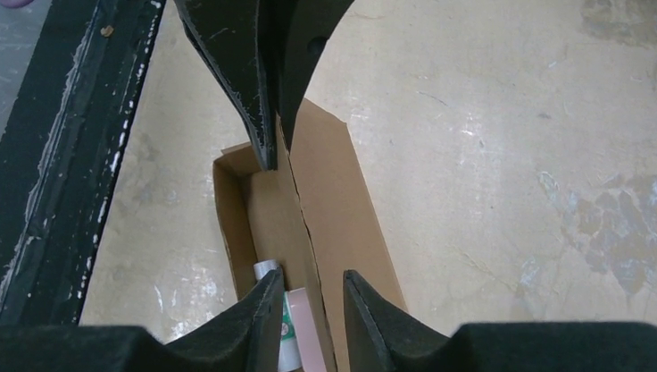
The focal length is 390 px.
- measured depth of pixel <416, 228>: 12.6 inches
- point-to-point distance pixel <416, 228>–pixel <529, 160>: 4.6 inches
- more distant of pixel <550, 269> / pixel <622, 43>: pixel <622, 43>
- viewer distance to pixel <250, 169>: 12.7 inches
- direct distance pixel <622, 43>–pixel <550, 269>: 8.9 inches
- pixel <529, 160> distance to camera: 13.2 inches
